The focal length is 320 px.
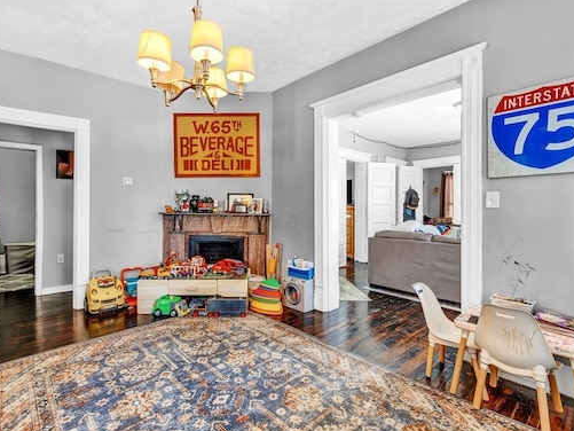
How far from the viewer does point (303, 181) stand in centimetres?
383

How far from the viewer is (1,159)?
5291 mm

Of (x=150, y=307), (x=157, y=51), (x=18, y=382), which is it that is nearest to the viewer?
(x=157, y=51)

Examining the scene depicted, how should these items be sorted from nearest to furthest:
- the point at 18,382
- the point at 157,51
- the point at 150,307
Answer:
the point at 157,51
the point at 18,382
the point at 150,307

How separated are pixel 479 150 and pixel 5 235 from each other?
23.4 ft

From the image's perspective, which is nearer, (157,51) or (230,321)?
(157,51)

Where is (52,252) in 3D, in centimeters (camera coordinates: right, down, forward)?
(-314, 50, 403)

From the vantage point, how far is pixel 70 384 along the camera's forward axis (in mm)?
1947

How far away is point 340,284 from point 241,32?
3544 millimetres

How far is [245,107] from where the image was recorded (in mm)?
4145

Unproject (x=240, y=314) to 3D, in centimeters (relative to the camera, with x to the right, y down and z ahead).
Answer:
(-51, 105, 333)

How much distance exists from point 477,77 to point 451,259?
226 cm

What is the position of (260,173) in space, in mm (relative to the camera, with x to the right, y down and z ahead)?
(-365, -560, 4211)

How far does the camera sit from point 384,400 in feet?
6.35

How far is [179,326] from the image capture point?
9.78 ft

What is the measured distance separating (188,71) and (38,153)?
2.40 meters

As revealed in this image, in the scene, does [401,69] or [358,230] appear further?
[358,230]

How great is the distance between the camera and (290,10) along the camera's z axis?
2458 mm

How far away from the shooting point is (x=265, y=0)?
7.60 ft

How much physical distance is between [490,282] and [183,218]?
3.34 m

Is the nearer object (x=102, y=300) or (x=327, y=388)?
(x=327, y=388)

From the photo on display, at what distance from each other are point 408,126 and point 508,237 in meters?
3.89

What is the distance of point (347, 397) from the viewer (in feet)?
6.40
